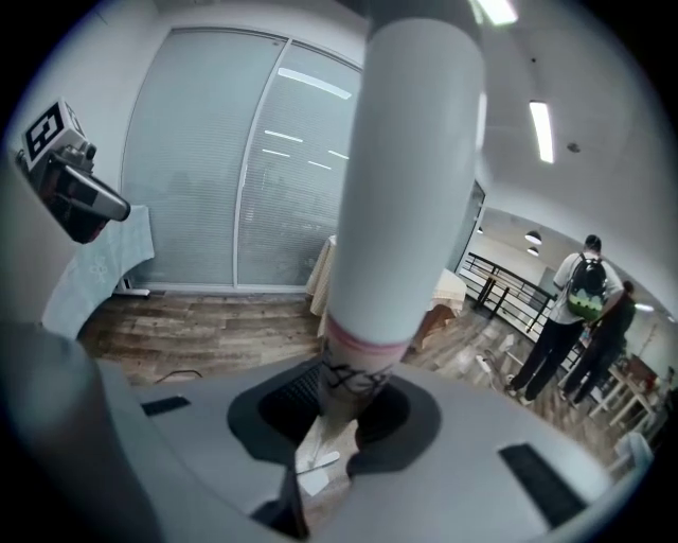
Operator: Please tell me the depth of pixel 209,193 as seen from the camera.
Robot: The camera is 93.3 cm from pixel 209,193.
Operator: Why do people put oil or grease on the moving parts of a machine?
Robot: It reduces friction, so the parts move smoothly and wear out more slowly.
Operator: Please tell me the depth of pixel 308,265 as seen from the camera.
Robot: It's about 162.3 cm away.
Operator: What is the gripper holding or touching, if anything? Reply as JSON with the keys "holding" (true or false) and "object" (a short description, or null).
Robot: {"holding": true, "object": "white cylindrical object with a pink band"}
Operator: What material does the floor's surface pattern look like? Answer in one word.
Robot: Wood
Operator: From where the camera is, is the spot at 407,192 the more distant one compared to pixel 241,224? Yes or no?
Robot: no
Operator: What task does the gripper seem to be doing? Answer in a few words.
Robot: Holding a pale cylindrical object
